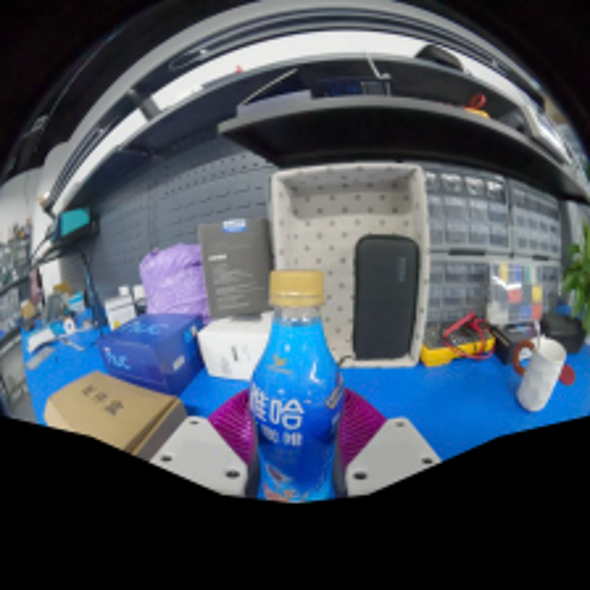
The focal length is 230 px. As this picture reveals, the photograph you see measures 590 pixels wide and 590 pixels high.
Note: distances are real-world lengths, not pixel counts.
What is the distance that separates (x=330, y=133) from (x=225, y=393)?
0.522 m

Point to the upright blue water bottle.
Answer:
[296, 396]

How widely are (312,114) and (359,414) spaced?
1.261 ft

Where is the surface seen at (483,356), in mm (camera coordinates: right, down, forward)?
(355, 120, 312)

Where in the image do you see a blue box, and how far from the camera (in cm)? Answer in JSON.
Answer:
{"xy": [151, 348], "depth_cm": 30.3}

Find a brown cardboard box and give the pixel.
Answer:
(111, 412)

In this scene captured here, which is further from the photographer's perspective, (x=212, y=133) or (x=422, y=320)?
(x=212, y=133)

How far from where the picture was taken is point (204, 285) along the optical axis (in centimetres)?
48.4

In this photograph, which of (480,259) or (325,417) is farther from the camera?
(480,259)

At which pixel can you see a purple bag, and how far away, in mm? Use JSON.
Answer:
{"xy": [175, 277], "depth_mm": 474}

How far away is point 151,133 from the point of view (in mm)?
472

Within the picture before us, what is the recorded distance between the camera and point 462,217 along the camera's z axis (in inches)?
13.87

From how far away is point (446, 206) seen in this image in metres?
0.358

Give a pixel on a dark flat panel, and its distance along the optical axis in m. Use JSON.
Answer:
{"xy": [385, 296], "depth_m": 0.349}

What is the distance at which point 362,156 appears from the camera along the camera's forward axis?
1.628 feet

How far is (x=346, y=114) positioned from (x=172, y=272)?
0.475m

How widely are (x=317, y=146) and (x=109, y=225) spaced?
1113mm

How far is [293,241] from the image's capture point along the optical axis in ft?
1.420

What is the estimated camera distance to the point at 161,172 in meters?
0.678

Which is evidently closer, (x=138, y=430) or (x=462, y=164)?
(x=138, y=430)

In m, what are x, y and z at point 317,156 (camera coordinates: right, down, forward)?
(0.054, -0.354, 0.518)

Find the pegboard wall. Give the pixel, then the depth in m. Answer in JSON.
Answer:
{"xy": [133, 212], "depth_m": 0.774}

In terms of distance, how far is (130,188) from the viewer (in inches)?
29.46
